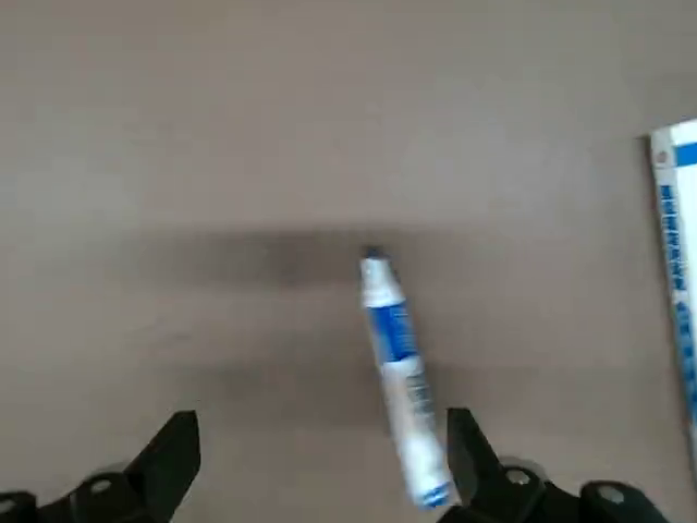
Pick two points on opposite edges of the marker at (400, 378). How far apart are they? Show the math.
True size ≈ 2.3 cm
Edge pixels: (381, 383), (424, 372)
Size in the image = √((424 - 381)² + (383 - 372)²) = 44 px
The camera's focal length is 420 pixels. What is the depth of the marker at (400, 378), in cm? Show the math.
Depth = focal length × true size / size in the image = 420 × 2.3 / 44 = 22.0 cm
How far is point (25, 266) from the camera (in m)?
0.24
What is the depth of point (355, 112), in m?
0.21
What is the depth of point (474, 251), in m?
0.21
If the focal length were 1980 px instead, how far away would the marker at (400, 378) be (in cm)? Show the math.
Depth = focal length × true size / size in the image = 1980 × 2.3 / 44 = 103.5 cm
